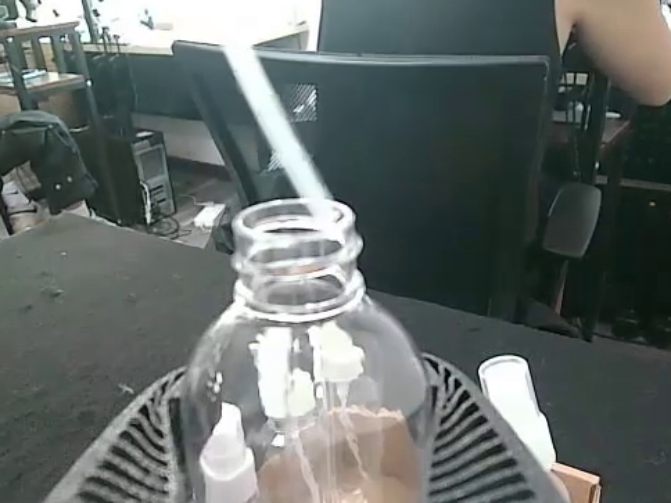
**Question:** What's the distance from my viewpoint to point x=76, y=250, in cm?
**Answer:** 62.9

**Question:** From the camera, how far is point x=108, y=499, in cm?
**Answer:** 9.1

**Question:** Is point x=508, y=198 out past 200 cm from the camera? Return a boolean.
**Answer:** false

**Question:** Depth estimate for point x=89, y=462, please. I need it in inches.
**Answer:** 3.8

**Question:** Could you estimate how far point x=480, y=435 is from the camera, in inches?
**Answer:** 4.1

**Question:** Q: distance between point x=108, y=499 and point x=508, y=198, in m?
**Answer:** 0.653

